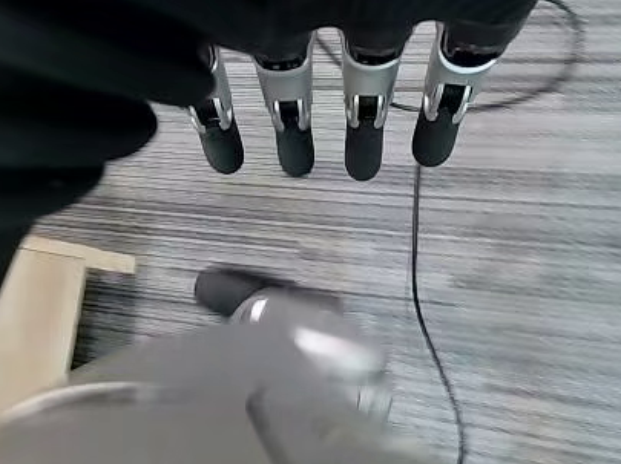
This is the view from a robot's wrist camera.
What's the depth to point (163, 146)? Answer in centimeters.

68.5 cm.

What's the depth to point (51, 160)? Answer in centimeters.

5.7 cm.

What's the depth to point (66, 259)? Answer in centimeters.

56.3 cm.

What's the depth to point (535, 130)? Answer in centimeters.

56.8 cm.

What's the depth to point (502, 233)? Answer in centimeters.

55.6 cm.

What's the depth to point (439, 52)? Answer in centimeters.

13.1 cm.

